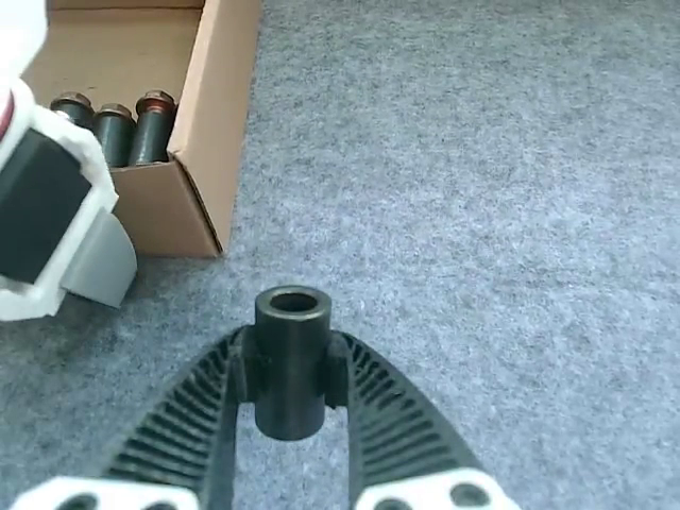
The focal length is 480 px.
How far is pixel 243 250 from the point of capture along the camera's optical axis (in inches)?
8.29

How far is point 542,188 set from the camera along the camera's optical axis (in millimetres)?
223

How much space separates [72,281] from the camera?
12.7cm

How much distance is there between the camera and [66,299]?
0.204 meters

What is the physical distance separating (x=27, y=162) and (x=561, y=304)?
18.4 centimetres

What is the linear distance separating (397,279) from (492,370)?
0.167ft

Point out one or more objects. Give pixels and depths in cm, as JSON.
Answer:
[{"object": "dark sleeve", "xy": [292, 374], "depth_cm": 12.1}, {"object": "grey carpet", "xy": [478, 191], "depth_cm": 22.3}]

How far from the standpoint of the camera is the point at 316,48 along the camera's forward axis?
277 millimetres

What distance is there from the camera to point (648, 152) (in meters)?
0.234

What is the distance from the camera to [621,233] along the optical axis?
0.210 metres

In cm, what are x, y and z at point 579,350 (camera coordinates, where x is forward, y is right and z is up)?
(18.3, 8.8, -3.6)

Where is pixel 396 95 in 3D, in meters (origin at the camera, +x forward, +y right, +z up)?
(0.256, 0.026, 0.085)

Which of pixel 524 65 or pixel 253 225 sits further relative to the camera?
pixel 524 65

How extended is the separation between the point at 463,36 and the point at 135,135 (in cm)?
19.1

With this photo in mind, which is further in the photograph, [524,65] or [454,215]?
[524,65]

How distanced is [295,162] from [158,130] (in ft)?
0.206

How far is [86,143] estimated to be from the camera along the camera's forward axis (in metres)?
0.121

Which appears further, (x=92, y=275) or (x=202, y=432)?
(x=92, y=275)
